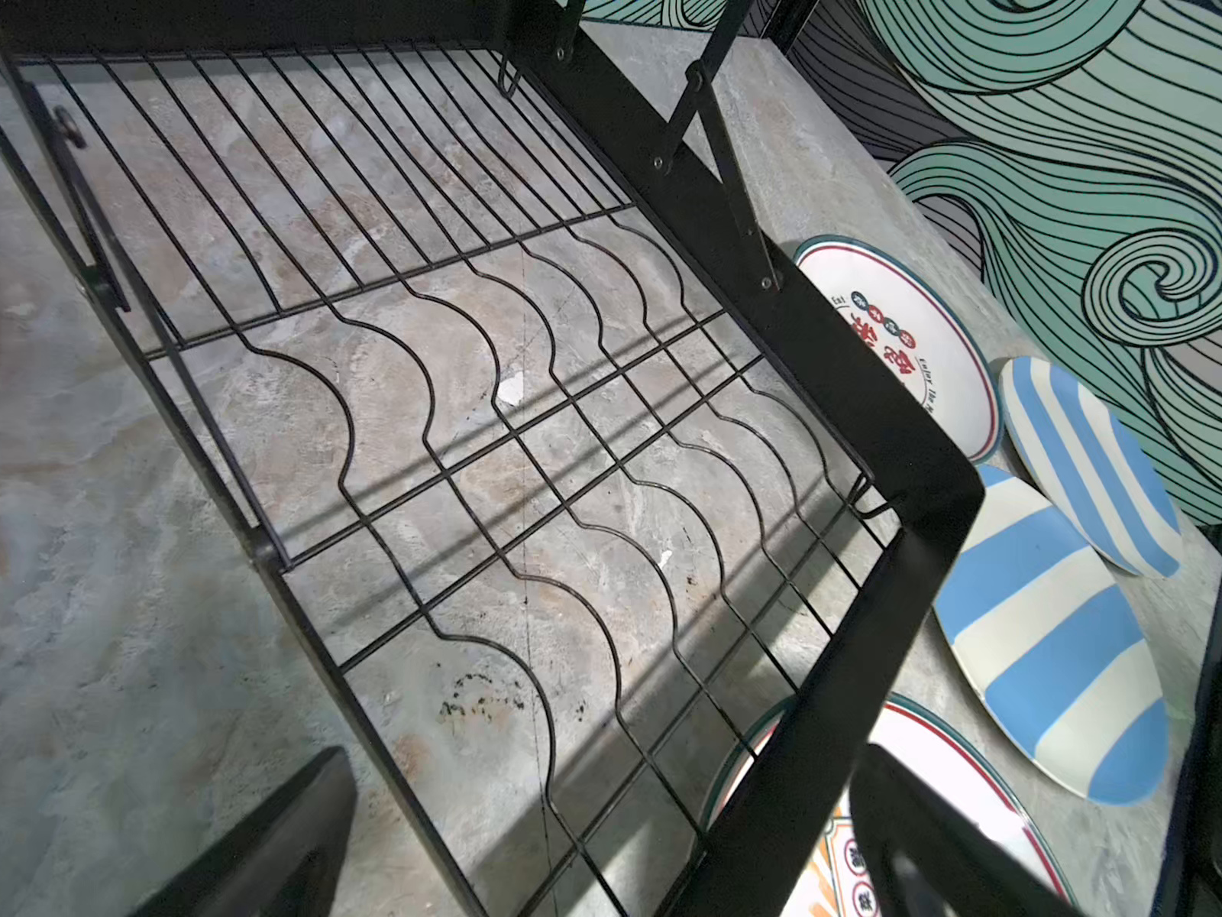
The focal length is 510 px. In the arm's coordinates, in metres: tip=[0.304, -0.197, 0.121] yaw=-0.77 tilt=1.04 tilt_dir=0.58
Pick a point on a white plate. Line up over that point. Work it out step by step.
White plate: at (834, 886)
Going straight down, the gripper lands at: (498, 774)
Error right in the image: about 0.144 m
Error up in the image: about -0.038 m
Image right, in the arm's axes = (cos(yaw), sin(yaw)) = (cos(-0.77), sin(-0.77)) = (0.718, -0.696)
Image up, in the arm's axes = (-sin(yaw), cos(yaw)) = (0.696, 0.718)
Move = error right * image right + error up * image up = 0.144 * (0.718, -0.696) + (-0.038) * (0.696, 0.718) = (0.077, -0.128) m
Target = tip + move = (0.304, -0.197) + (0.077, -0.128) = (0.381, -0.325) m
Distance to move = sqrt(0.077^2 + (-0.128)^2) = 0.149 m
Lined up before moving (within 0.02 m)? 0.149 >= 0.02, so no
